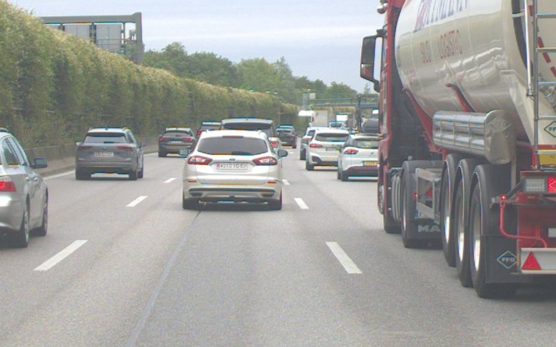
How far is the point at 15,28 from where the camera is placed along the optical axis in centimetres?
5597

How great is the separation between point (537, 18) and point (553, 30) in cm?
17

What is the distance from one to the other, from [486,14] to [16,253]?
7.51m

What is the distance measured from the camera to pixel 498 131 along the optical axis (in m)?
18.7

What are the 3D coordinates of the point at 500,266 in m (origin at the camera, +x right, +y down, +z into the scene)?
(1.95, 0.81, 18.79)

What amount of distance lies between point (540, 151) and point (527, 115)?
0.35m

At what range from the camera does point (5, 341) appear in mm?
14648

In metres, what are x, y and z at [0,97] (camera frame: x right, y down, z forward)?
(-7.23, -1.98, 55.73)

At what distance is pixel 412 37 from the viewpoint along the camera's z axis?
94.7ft

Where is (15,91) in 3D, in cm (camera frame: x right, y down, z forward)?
(-703, -218, 5718)

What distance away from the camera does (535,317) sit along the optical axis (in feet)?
56.1

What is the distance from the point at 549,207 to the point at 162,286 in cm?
411

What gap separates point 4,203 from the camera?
24190 mm

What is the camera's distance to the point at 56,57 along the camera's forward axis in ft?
218

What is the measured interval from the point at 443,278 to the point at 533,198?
4.02 meters

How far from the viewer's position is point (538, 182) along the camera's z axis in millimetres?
17357

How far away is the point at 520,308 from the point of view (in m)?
15.6
